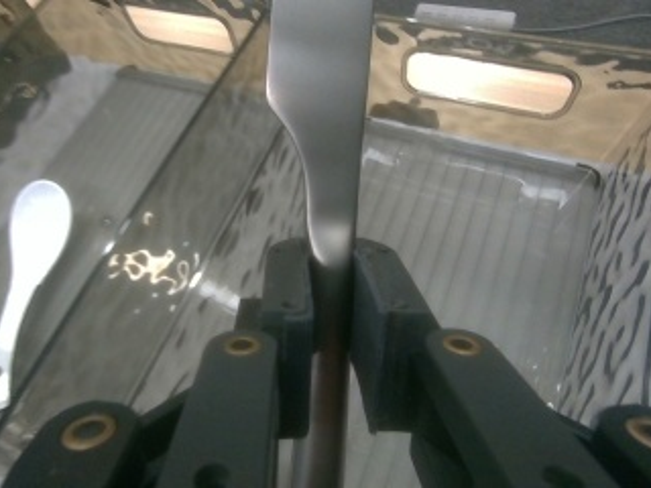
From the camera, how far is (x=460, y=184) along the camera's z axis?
26.5cm

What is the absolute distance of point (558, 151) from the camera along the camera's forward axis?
0.261 meters

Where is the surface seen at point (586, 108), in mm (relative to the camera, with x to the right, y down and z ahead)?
(130, -68, 231)

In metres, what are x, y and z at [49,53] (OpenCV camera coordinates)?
(-0.207, -0.143, 0.314)

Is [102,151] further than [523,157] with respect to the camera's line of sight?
Yes

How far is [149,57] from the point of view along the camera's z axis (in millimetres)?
322

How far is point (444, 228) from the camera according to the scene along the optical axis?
25.3 centimetres

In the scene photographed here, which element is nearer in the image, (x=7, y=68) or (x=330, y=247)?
(x=330, y=247)

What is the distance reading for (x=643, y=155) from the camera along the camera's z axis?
0.689ft

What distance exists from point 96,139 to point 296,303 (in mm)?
295

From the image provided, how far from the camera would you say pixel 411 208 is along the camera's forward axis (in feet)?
0.856

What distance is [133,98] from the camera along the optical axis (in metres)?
0.323

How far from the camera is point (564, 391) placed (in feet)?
0.682

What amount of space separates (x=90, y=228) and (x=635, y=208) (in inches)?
11.52

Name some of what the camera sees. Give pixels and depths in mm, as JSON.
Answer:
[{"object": "white spoon", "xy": [25, 275], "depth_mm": 247}, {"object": "flat steel utensil", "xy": [322, 123], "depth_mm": 90}]

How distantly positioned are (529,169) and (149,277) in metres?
0.219

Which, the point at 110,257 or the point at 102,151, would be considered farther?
the point at 102,151

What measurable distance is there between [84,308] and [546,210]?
0.782ft
